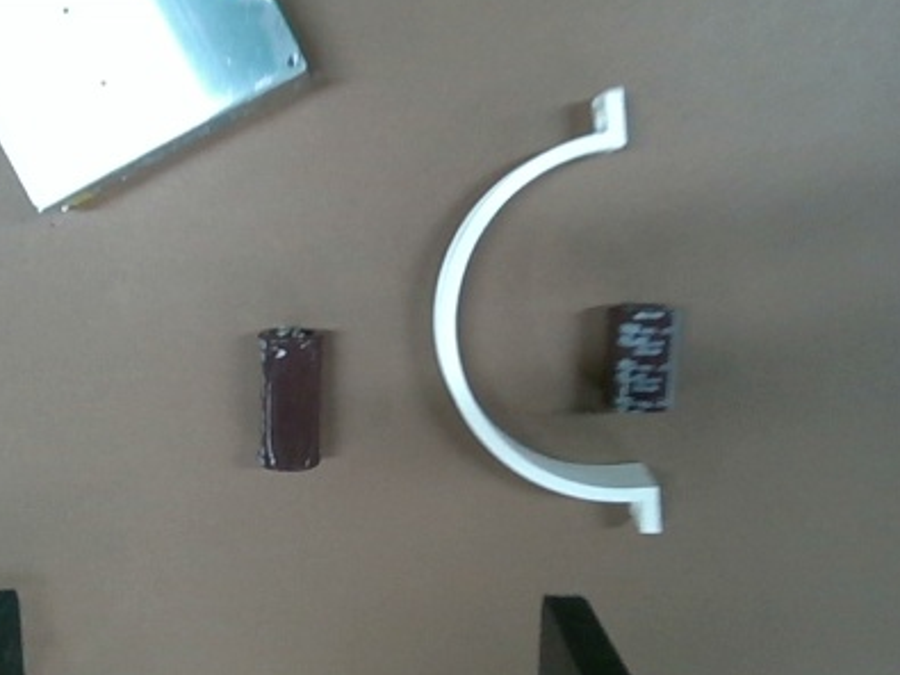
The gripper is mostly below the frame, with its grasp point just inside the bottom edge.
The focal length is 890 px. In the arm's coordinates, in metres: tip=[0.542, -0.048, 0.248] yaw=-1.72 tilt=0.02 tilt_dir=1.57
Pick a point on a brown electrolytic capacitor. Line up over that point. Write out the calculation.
Brown electrolytic capacitor: at (290, 350)
Where the gripper would land: (326, 390)
Gap right in the picture ~ -0.015 m
Gap up in the picture ~ 0.023 m
Picture right, in the arm's axes = (cos(yaw), sin(yaw)) = (cos(-1.72), sin(-1.72)) = (-0.149, -0.989)
Picture up, in the arm's axes = (-sin(yaw), cos(yaw)) = (0.989, -0.149)
Move = gap right * picture right + gap up * picture up = -0.015 * (-0.149, -0.989) + 0.023 * (0.989, -0.149) = (0.025, 0.011) m
Target = tip + move = (0.542, -0.048) + (0.025, 0.011) = (0.567, -0.037) m
Length of the move = sqrt(0.025**2 + 0.011**2) = 0.027 m
Lined up already (within 0.02 m)? 0.027 >= 0.02, so no
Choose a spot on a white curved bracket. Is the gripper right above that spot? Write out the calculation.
White curved bracket: at (625, 482)
Where the gripper would land: (326, 390)
Gap right in the picture ~ 0.138 m
Gap up in the picture ~ -0.042 m
Picture right, in the arm's axes = (cos(yaw), sin(yaw)) = (cos(-1.72), sin(-1.72)) = (-0.149, -0.989)
Picture up, in the arm's axes = (-sin(yaw), cos(yaw)) = (0.989, -0.149)
Move = gap right * picture right + gap up * picture up = 0.138 * (-0.149, -0.989) + (-0.042) * (0.989, -0.149) = (-0.062, -0.130) m
Target = tip + move = (0.542, -0.048) + (-0.062, -0.130) = (0.480, -0.178) m
Length of the move = sqrt((-0.062)**2 + (-0.130)**2) = 0.144 m
Lined up (within 0.02 m)? 0.144 >= 0.02, so no
